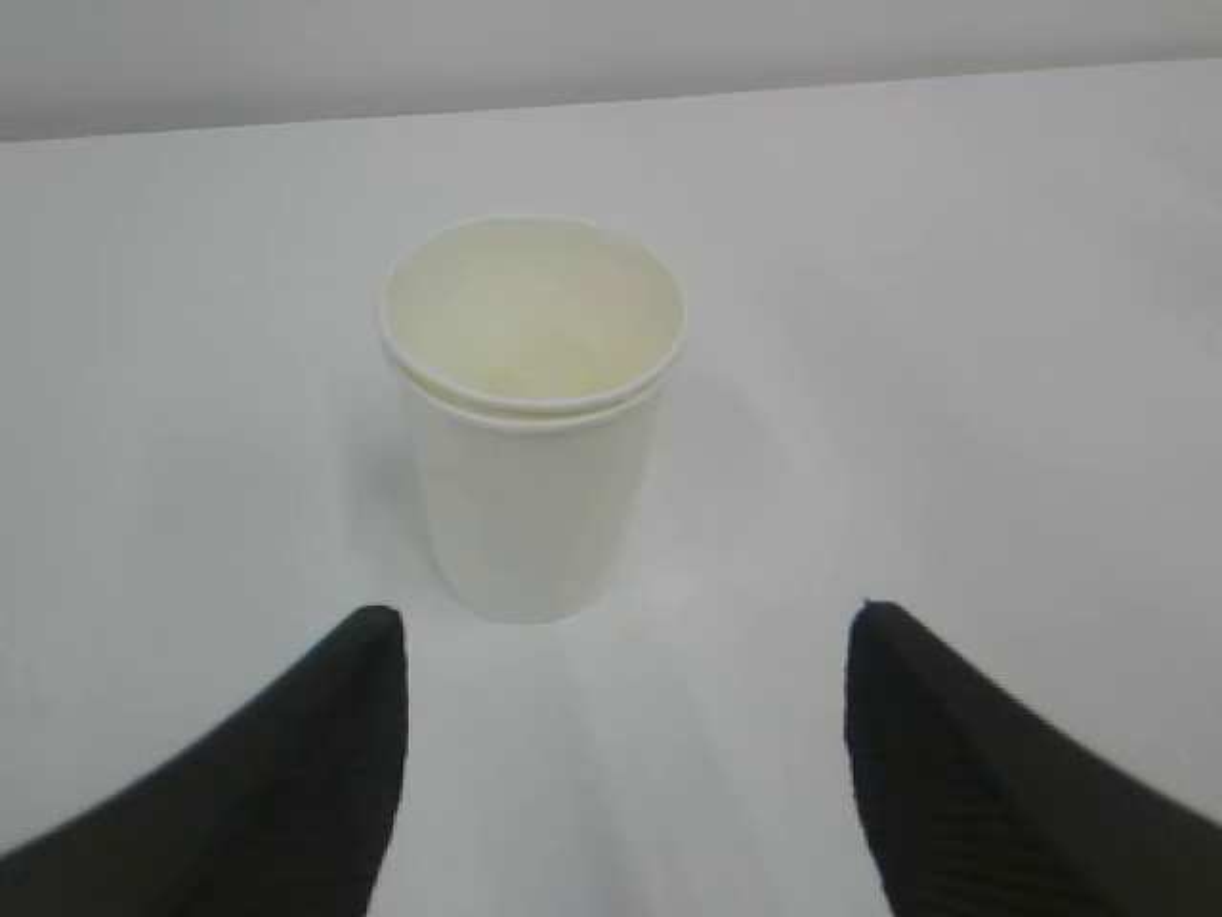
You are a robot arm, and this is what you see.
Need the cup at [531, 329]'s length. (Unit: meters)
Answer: 0.099 m
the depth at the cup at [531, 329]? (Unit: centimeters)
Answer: 23.9 cm
